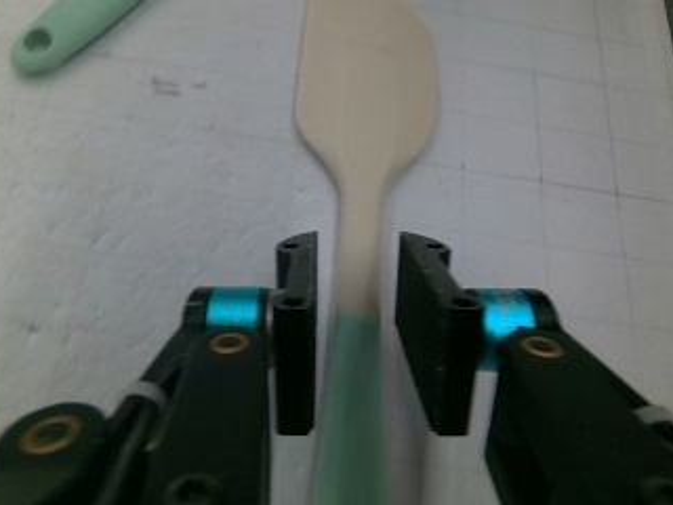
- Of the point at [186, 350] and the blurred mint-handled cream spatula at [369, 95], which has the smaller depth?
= point at [186, 350]
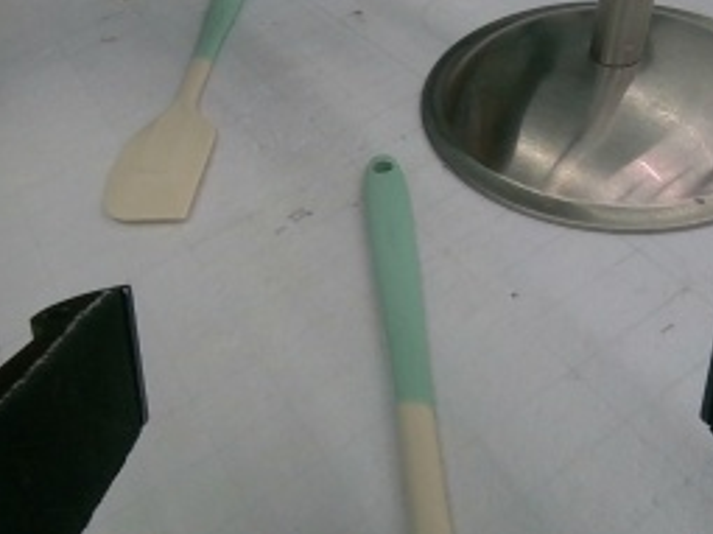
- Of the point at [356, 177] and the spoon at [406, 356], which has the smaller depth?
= spoon at [406, 356]
